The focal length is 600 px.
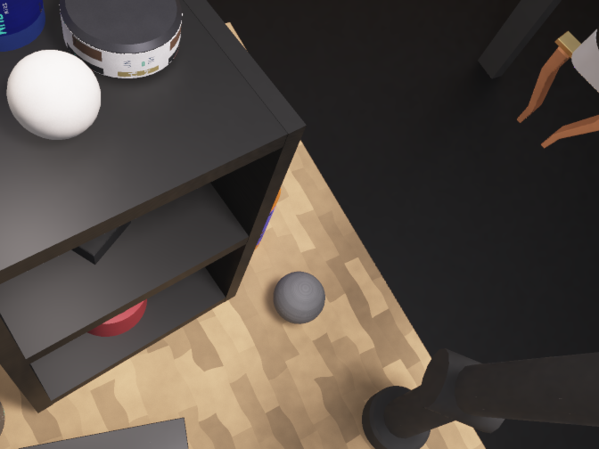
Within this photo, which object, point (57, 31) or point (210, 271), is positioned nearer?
point (57, 31)

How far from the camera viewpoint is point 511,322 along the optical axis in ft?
6.083

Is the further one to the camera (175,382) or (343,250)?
(343,250)

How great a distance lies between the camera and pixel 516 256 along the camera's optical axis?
1.976 m

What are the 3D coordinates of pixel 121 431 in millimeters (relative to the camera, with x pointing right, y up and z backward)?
(-191, -223, -636)

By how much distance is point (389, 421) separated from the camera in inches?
27.47

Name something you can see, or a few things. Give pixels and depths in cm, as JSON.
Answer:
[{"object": "ball", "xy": [299, 297], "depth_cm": 72.5}, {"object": "can", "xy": [122, 35], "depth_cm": 40.9}]

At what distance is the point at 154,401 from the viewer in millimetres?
690

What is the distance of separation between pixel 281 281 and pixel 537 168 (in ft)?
5.606

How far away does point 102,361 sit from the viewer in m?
0.680

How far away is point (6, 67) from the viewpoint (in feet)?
1.363

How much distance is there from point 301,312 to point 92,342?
9.80 inches

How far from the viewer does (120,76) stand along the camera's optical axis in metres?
0.427

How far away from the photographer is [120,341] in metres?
0.695

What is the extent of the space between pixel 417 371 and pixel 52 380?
451 millimetres

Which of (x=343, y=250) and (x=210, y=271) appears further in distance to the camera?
(x=343, y=250)

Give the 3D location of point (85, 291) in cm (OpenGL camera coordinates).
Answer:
(-19.4, -6.1, -53.4)

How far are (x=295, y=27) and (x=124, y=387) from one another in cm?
179.6
